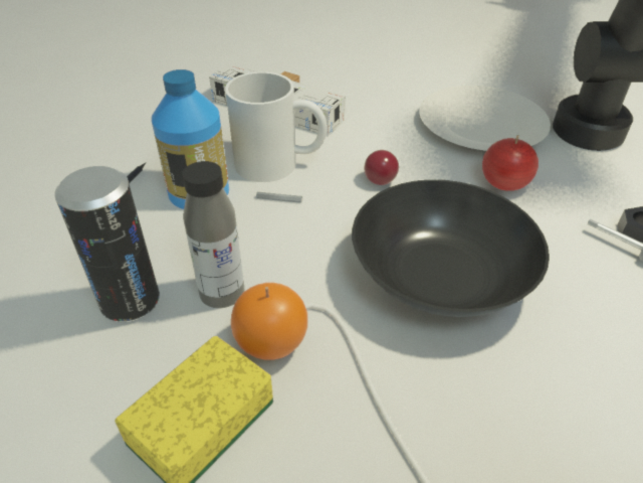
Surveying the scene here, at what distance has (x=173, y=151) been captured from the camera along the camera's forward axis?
1.821 feet

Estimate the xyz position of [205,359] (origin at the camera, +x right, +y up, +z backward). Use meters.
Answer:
(-0.087, -0.089, -0.420)

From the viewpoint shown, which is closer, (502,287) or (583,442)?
(583,442)

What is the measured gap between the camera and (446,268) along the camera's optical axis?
21.14 inches

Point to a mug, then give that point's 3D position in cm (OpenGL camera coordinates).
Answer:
(267, 126), at (-5.7, 12.3, -59.5)

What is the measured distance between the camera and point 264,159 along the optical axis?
622mm

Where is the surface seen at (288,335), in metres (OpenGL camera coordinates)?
(-0.025, -0.073, -0.431)

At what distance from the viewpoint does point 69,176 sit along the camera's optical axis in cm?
42.3

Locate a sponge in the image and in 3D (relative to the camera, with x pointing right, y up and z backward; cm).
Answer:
(196,412), at (-8.7, -11.8, -38.8)

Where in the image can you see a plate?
(483, 116)

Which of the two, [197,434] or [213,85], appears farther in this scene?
[213,85]

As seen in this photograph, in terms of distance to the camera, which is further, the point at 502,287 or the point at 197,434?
the point at 502,287

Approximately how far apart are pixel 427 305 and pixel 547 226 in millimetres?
220

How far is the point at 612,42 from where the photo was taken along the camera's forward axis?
2.029 ft

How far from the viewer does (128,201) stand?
1.389ft

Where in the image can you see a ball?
[381,167]

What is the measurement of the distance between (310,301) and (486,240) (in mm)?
187

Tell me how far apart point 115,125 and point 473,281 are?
0.50 metres

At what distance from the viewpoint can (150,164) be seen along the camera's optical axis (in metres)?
0.67

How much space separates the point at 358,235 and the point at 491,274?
0.438 ft

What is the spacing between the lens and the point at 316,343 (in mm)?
475
